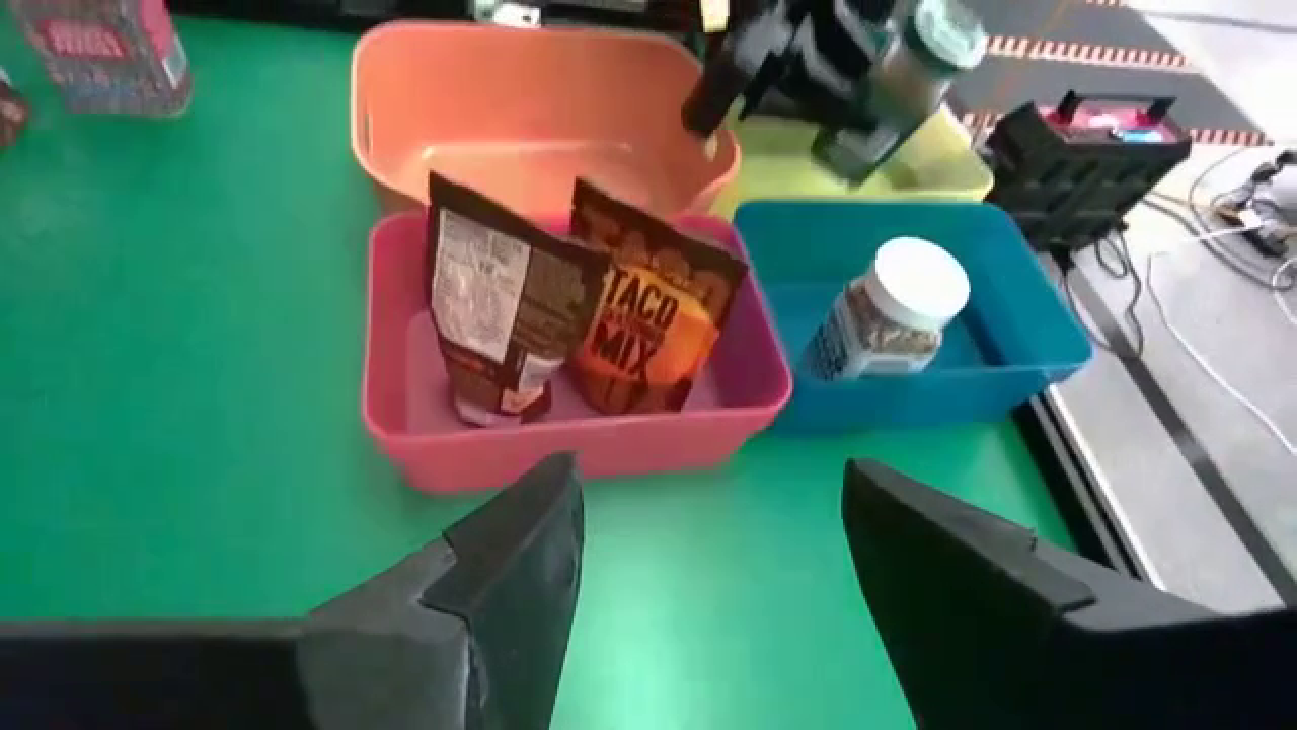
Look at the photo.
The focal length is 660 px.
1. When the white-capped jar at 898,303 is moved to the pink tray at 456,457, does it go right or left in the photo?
Left.
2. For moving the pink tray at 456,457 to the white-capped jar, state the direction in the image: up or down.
Up.
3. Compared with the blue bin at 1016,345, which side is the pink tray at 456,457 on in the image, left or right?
Left.
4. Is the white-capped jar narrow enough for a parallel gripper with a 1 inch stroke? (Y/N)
N.
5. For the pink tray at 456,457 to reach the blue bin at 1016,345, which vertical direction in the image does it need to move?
Up.
